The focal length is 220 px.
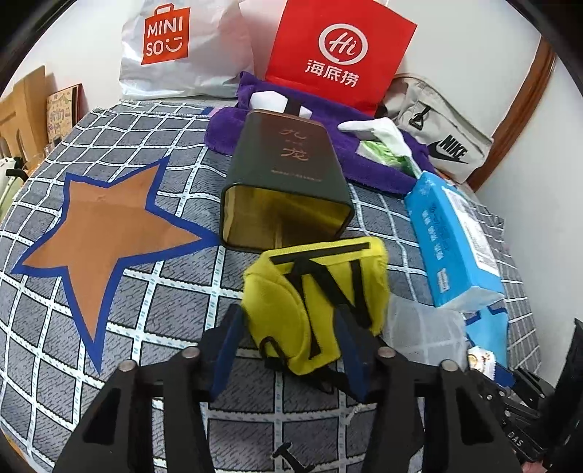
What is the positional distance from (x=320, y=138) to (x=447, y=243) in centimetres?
15.5

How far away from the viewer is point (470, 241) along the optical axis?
168 mm

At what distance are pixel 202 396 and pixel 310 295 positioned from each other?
82 millimetres

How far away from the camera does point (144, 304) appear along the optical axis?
0.12 m

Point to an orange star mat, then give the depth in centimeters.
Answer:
[105,232], 13.1 centimeters

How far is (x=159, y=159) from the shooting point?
18.9cm

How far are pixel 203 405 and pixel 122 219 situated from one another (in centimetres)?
14.7

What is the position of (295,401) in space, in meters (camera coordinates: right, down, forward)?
(0.004, 0.088, 0.111)

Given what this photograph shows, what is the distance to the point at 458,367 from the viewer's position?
0.06m

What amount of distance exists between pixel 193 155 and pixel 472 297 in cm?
31.2

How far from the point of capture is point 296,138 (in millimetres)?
153

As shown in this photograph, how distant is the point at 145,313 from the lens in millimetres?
113

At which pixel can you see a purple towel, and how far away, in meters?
(363, 172), 0.233 meters

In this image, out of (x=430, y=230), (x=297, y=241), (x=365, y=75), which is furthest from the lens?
(x=365, y=75)

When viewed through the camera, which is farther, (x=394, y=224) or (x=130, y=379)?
(x=394, y=224)

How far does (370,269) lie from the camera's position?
145mm

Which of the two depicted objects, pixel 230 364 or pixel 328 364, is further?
pixel 328 364

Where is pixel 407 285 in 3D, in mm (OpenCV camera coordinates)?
(112, 30, 187)

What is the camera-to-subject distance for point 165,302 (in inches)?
4.81

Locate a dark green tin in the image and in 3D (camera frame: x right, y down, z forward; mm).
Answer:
[284, 181], at (-2, -39, 120)
